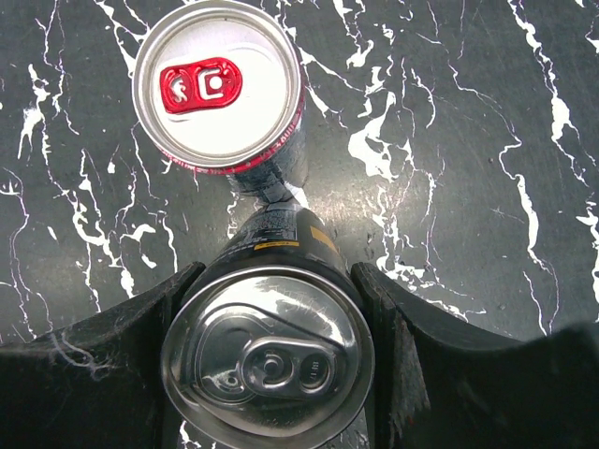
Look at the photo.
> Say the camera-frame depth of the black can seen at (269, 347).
Roughly 0.092 metres
